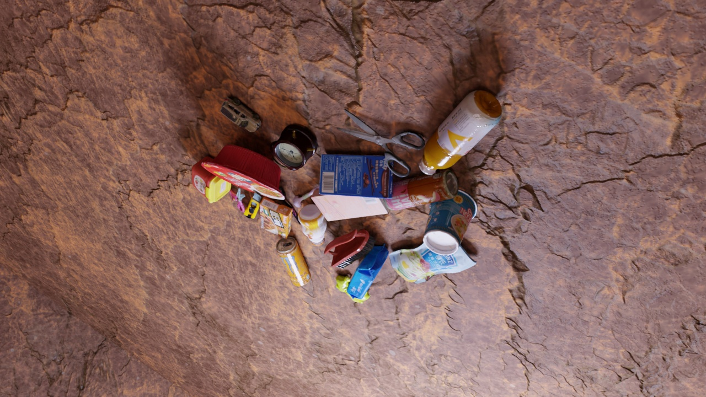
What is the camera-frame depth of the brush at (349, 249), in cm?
121.9
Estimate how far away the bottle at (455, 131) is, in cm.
88.0
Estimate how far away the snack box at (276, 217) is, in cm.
125.4
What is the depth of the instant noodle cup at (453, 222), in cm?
100.7
